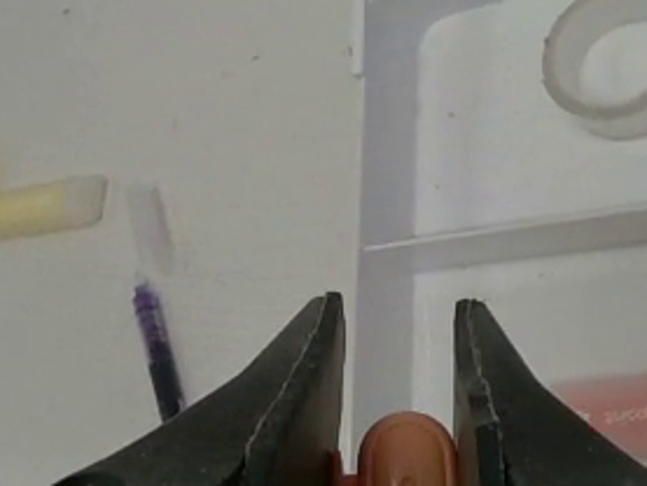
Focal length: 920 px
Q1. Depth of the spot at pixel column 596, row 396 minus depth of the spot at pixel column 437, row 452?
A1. roughly 0.147 m

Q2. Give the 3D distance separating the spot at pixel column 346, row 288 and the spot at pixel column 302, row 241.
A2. roughly 0.032 m

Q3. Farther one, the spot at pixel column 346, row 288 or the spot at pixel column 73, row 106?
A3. the spot at pixel column 73, row 106

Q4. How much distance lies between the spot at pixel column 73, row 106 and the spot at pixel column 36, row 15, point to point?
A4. roughly 0.079 m

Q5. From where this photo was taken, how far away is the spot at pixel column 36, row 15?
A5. roughly 0.535 m

